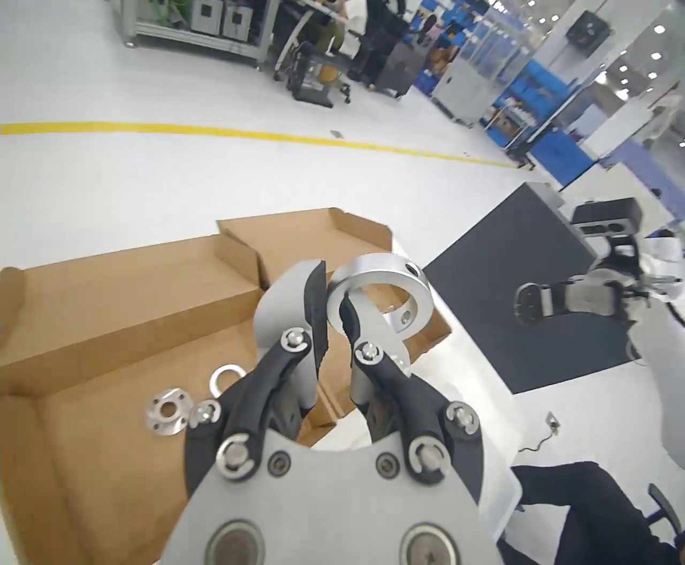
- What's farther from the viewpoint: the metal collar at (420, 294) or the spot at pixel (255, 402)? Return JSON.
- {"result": "metal collar at (420, 294)"}
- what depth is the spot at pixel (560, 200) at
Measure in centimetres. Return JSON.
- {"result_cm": 102}
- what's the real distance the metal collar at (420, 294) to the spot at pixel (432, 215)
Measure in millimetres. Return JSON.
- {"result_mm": 2706}
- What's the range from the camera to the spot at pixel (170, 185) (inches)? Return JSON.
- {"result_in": 54}
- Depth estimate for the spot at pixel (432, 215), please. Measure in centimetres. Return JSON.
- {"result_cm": 256}
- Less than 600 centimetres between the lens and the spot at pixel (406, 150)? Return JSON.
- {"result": true}
